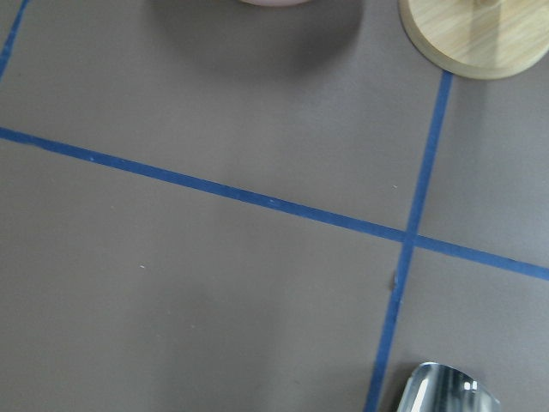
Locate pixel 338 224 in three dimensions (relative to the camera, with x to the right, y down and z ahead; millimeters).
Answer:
(54, 17, 343)

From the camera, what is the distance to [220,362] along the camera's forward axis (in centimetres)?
32.7

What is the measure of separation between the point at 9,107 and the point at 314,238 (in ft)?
0.988

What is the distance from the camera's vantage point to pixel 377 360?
1.069 feet

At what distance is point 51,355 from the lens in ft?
1.078

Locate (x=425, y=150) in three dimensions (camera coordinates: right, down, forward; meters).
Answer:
(0.132, -0.048, 0.352)

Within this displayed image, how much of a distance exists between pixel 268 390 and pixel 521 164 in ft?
0.959

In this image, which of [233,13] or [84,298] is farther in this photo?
[233,13]

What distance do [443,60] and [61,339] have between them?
41.0 cm

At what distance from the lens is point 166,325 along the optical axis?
33.1 centimetres

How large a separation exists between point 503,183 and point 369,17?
7.63 inches

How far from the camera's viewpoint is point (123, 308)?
1.095 feet

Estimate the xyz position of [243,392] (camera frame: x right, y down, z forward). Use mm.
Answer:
(-26, 153, 323)

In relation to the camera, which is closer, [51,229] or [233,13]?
[51,229]

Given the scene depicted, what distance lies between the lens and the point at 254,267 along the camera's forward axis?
13.30 inches

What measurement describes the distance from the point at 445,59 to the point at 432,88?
1.07 inches

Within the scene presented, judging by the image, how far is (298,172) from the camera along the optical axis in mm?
350

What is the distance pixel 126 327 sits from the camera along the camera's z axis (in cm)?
33.1

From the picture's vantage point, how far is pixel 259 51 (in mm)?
367

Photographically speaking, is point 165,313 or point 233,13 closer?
point 165,313

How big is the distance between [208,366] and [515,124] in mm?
340
